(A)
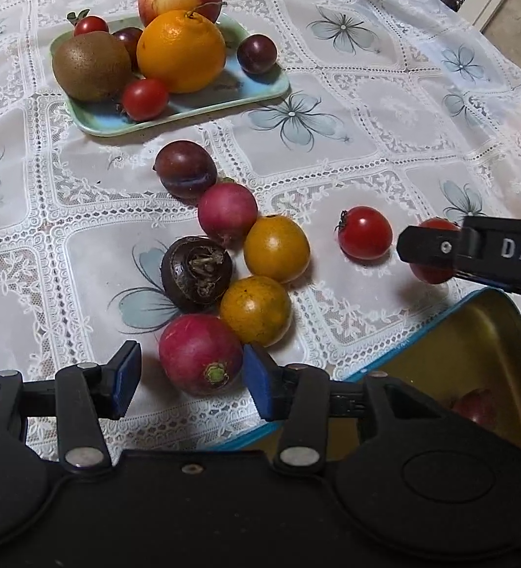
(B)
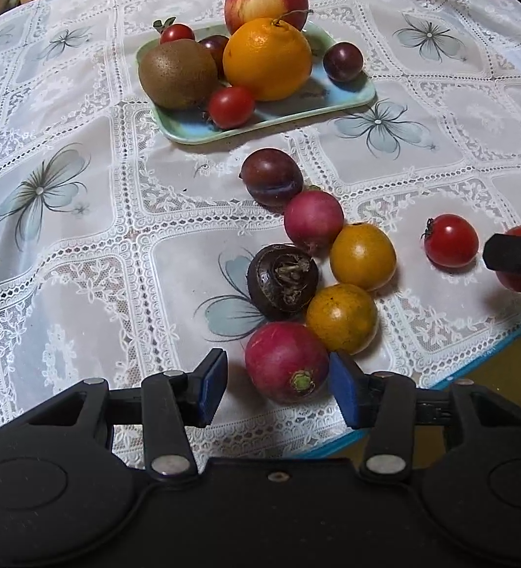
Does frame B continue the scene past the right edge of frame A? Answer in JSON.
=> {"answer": "no"}
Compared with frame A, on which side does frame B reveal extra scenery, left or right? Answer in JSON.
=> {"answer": "left"}
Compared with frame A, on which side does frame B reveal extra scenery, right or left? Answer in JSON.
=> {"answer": "left"}
